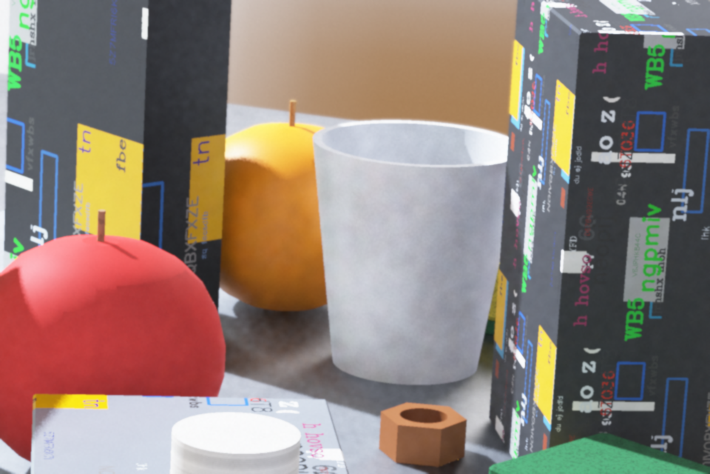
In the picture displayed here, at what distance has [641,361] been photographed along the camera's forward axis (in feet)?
2.938

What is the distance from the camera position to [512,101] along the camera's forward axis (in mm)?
965

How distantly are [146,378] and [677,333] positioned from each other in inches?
6.71

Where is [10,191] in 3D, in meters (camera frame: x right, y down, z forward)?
(-0.137, -0.018, 1.113)

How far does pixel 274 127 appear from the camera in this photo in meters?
1.109

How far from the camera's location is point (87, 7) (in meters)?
1.058

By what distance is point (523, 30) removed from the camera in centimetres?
94.9

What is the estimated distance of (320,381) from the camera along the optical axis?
1.030 metres

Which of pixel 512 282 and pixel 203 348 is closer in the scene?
pixel 203 348

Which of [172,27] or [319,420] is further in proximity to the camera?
[172,27]

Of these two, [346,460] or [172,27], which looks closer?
[346,460]

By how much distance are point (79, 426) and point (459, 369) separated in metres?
0.242

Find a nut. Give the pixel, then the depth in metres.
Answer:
[422,434], 0.941 metres

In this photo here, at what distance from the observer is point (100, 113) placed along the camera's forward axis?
41.74 inches

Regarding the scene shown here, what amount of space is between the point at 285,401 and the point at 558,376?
92mm

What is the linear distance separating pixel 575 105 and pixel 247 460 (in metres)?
0.268

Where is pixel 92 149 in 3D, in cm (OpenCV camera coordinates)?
(-10.0, -3.3, 106.7)

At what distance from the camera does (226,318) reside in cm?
110.6
